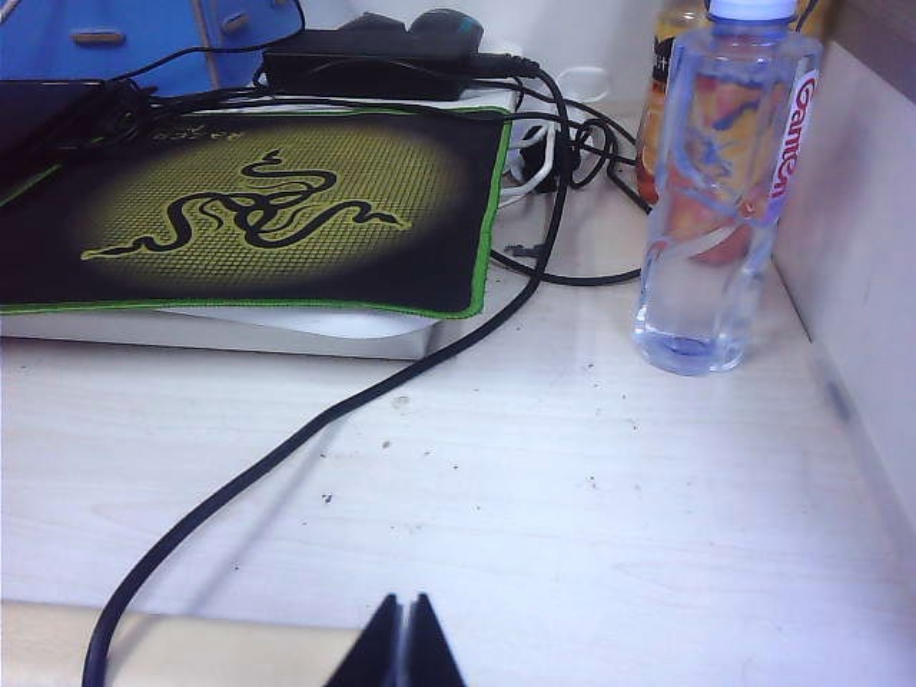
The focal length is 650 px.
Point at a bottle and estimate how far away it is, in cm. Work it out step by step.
Position in the image: (723, 188)
Edge pixels: (658, 172), (784, 197)
Apparent size = sqrt((784 - 658)^2 + (197 - 172)^2) = 128 px
Physical size: about 5.4 cm
Depth = focal length * physical size / apparent size = 650 * 5.4 / 128 = 27.4 cm
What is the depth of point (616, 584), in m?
0.243
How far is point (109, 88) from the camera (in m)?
0.466
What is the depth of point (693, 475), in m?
0.283
